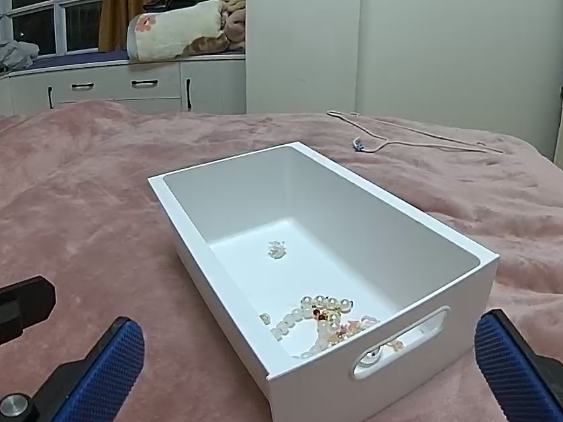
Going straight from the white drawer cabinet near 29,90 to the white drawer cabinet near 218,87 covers 109.2 cm.
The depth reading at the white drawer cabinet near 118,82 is 173.2 cm.
